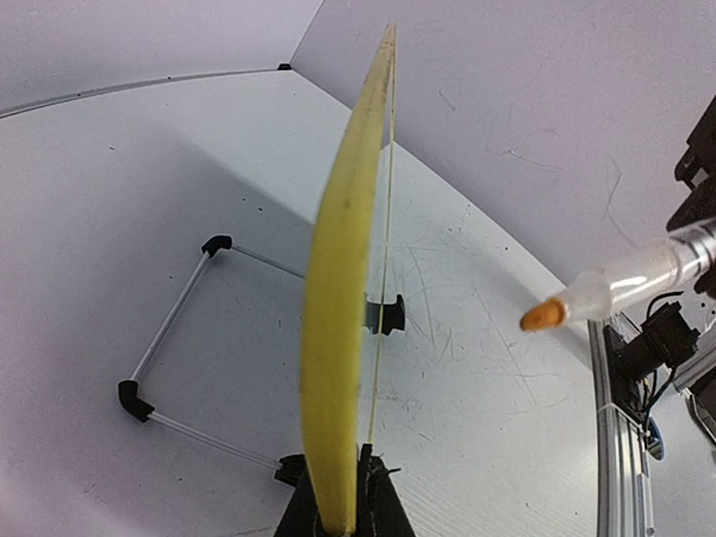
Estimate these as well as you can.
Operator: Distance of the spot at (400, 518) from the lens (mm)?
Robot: about 65 mm
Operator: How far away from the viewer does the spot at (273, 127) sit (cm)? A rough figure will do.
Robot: about 51 cm
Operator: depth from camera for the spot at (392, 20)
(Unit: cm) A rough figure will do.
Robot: about 64 cm
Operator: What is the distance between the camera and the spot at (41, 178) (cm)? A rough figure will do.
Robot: about 26 cm
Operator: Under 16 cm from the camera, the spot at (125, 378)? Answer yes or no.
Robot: no
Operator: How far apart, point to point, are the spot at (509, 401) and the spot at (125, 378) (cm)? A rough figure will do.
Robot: about 34 cm
